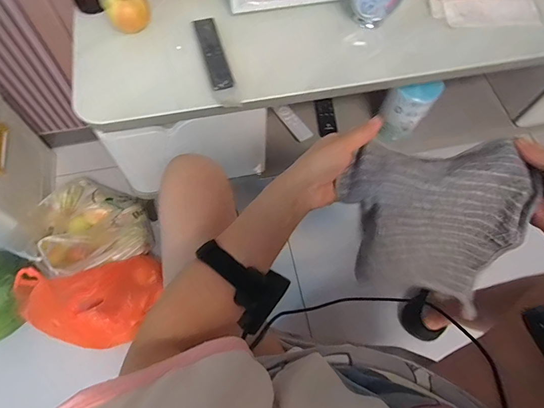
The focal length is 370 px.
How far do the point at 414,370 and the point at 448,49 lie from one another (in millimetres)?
714

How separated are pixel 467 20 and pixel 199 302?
73.2 cm

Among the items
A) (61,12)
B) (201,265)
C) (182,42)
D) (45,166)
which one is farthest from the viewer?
(45,166)

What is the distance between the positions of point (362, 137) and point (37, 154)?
901 mm

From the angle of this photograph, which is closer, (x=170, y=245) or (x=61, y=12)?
(x=170, y=245)

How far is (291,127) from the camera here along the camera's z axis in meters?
0.90

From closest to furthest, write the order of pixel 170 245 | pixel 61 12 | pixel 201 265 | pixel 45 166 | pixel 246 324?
pixel 201 265
pixel 246 324
pixel 170 245
pixel 61 12
pixel 45 166

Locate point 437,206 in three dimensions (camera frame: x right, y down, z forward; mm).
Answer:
(178, 3, 404)

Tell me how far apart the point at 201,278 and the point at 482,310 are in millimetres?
539

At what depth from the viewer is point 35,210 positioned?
2.708 feet

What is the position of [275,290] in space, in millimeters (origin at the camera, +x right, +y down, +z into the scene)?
(3, 93, 396)

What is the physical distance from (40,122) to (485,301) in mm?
1124

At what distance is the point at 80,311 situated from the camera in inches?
29.98

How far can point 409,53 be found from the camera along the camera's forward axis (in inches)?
34.65

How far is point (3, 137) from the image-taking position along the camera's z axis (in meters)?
0.80

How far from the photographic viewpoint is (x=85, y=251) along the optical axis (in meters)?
0.81

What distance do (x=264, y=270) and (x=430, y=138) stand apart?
2.757 ft

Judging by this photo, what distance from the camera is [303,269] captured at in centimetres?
94.7

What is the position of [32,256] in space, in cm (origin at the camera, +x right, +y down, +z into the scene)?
(-50.6, 11.1, 75.1)

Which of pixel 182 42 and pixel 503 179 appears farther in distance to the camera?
pixel 182 42

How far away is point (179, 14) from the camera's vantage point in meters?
0.80

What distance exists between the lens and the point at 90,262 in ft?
2.66

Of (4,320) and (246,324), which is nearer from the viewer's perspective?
(246,324)
